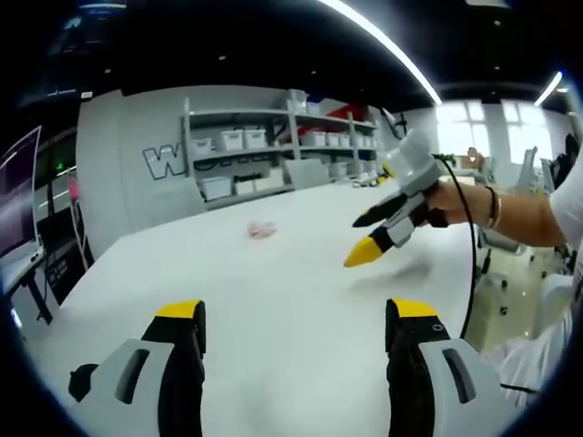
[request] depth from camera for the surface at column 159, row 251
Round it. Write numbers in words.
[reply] Forty-one centimetres.
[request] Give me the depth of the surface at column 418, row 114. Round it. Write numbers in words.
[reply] Three hundred sixty-one centimetres.
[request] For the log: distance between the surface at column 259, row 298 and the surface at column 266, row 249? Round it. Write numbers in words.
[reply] Sixteen centimetres.
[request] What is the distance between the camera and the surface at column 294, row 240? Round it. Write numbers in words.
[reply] Forty centimetres.
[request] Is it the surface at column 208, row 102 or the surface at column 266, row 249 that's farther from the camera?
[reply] The surface at column 208, row 102.
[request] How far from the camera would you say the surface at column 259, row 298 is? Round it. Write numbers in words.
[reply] Twenty-two centimetres.
